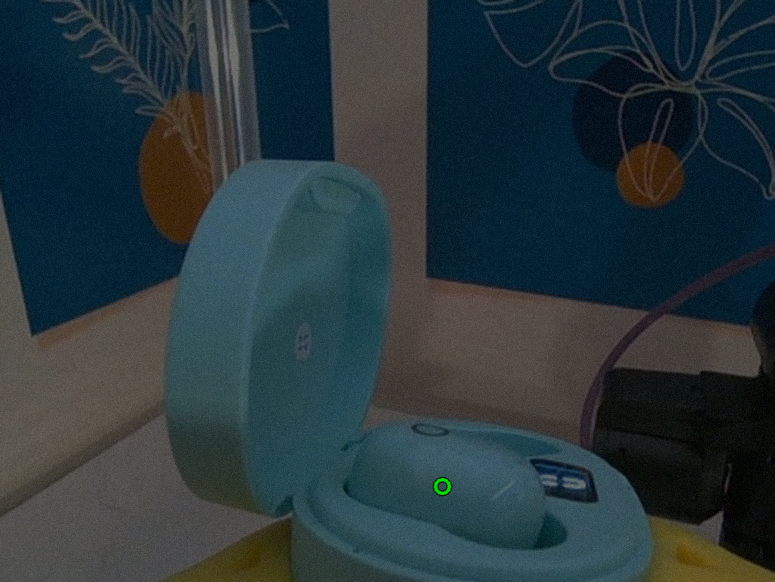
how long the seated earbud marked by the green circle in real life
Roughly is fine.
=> 22 mm
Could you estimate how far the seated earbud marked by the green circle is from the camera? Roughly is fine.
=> 77 mm
